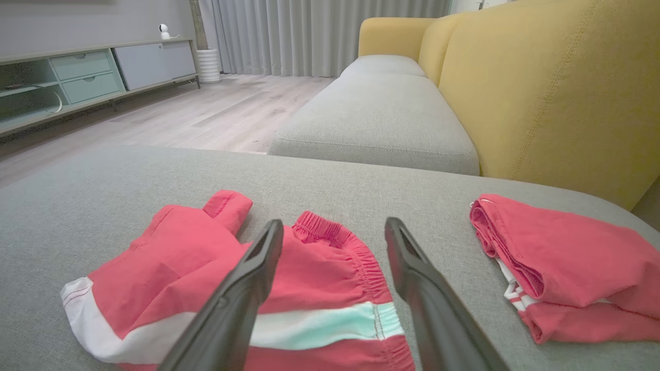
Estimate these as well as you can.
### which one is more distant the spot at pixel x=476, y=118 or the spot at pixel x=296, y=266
The spot at pixel x=476, y=118

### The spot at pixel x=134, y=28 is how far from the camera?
7.5 feet

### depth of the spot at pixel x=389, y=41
8.0 feet

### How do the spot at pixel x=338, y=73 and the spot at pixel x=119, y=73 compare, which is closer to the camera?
The spot at pixel x=119, y=73

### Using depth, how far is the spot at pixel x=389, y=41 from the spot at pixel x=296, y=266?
9.4 feet

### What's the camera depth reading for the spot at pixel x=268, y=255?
0.3 feet

